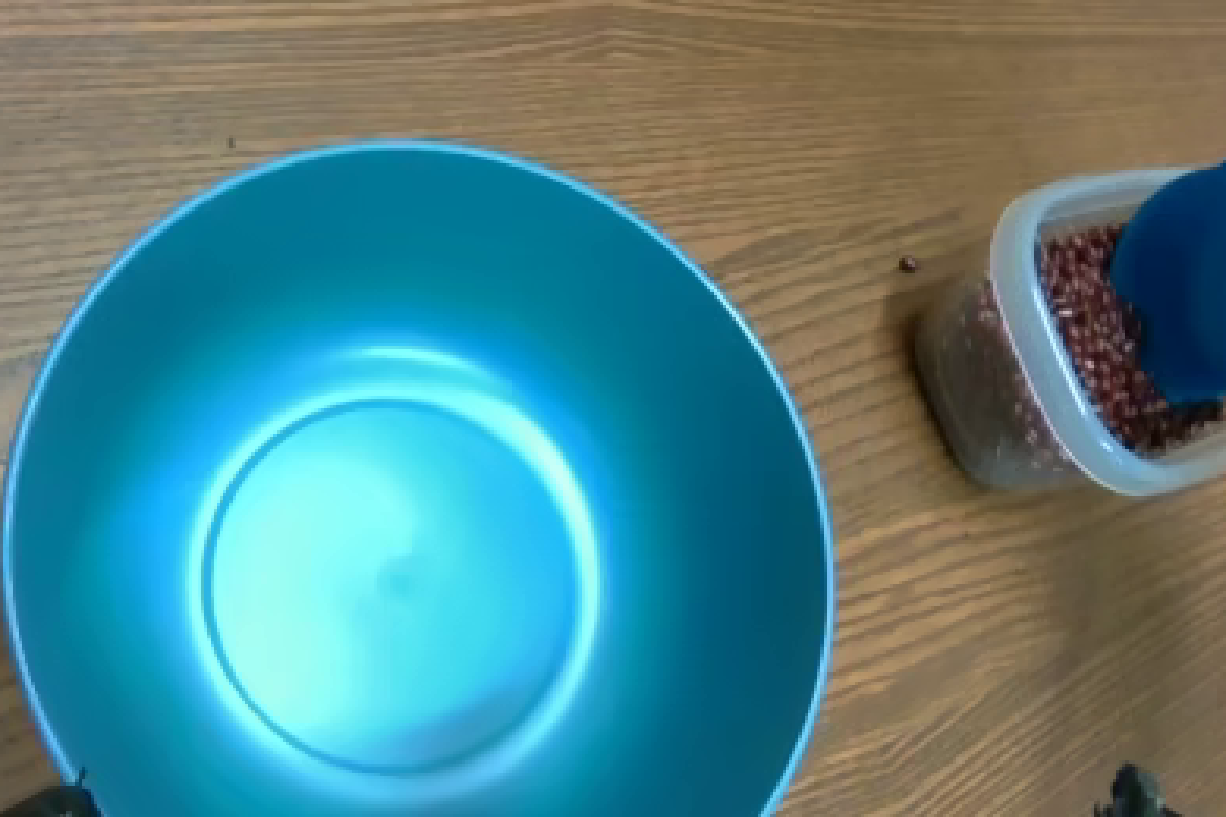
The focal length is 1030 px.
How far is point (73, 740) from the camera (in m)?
0.166
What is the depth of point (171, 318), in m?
0.204
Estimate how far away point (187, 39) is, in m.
0.308
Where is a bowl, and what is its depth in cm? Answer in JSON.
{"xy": [410, 560], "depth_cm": 25.7}
